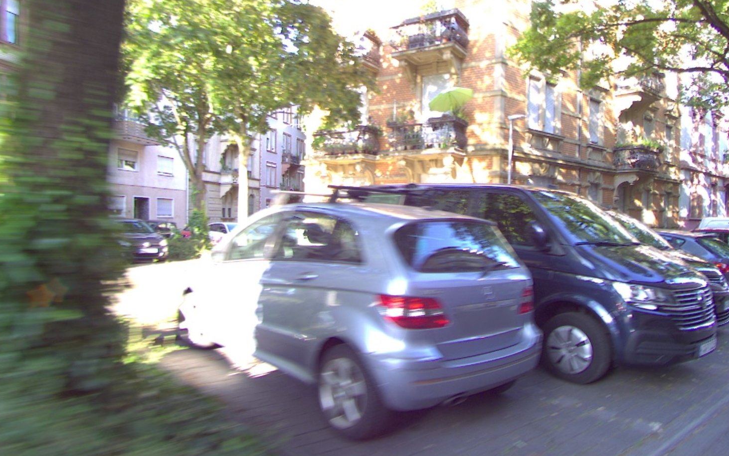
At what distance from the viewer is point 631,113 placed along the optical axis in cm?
2291

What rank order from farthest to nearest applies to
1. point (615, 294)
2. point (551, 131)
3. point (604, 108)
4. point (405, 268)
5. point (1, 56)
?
point (604, 108) → point (551, 131) → point (615, 294) → point (405, 268) → point (1, 56)

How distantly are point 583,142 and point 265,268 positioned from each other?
18.5 m

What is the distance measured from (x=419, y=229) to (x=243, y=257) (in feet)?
7.42

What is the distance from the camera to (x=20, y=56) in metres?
2.12

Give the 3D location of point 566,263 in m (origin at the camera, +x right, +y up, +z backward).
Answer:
(1.98, -0.33, -4.82)

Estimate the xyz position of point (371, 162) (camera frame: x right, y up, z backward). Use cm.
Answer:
(25, 238, -1864)

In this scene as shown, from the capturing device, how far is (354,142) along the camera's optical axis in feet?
59.0

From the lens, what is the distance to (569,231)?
490 centimetres

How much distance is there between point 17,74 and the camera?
212 centimetres

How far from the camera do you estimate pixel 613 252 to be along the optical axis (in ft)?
15.3

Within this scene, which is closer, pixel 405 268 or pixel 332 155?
pixel 405 268

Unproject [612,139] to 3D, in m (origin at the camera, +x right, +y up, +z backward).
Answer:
(10.91, 3.75, -21.64)

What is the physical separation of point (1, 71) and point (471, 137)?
15.7m

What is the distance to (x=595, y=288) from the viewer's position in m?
4.61

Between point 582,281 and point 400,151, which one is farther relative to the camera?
point 400,151

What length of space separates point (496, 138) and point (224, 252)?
1302 cm

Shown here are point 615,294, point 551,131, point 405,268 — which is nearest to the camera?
point 405,268

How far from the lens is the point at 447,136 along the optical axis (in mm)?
16576

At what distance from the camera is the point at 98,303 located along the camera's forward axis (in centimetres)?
727

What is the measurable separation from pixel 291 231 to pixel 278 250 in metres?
0.21

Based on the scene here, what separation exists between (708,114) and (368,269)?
33737 millimetres

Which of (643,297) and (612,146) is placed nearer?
(643,297)
